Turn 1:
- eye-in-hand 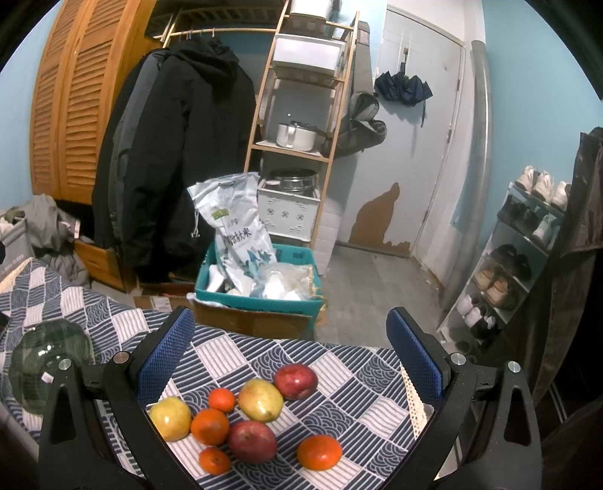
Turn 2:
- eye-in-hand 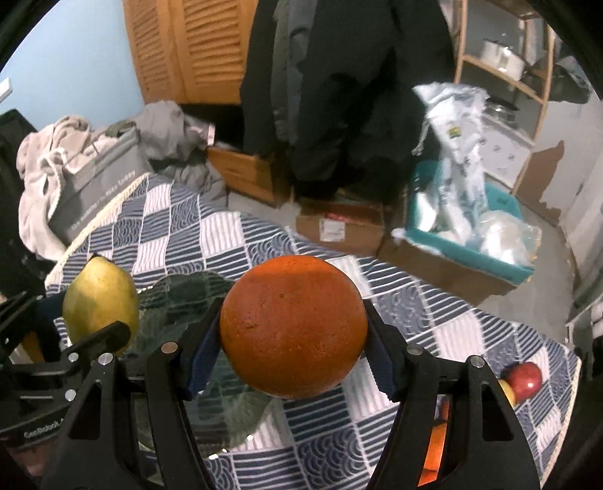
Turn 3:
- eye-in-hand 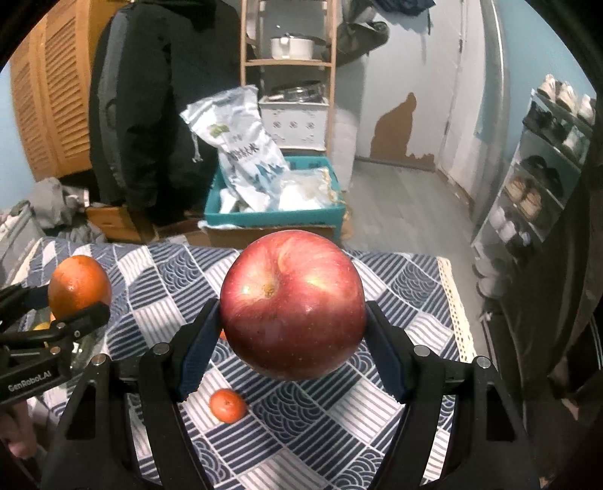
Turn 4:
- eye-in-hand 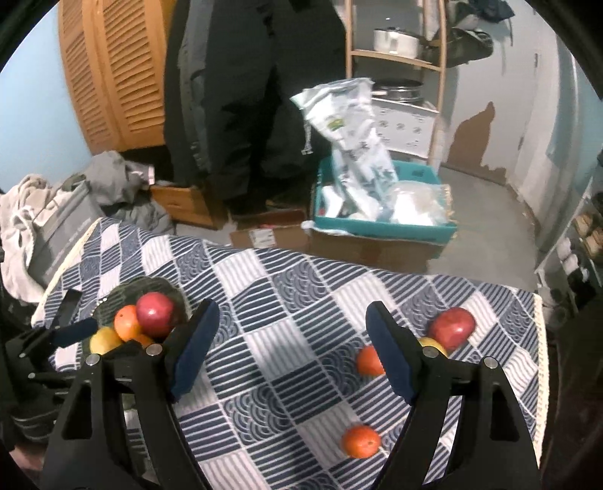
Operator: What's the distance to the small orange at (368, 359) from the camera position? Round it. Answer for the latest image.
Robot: Somewhere near 26 centimetres.
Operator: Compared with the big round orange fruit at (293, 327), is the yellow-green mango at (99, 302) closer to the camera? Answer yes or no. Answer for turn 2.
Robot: No.
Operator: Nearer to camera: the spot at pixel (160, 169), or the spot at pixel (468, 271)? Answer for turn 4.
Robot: The spot at pixel (468, 271) sits closer.
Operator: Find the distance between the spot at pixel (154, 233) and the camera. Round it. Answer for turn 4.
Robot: Looks like 46 centimetres.
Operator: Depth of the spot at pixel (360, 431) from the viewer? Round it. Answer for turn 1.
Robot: I'd estimate 30 centimetres.
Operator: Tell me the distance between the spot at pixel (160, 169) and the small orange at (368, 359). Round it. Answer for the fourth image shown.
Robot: Looks like 113 centimetres.
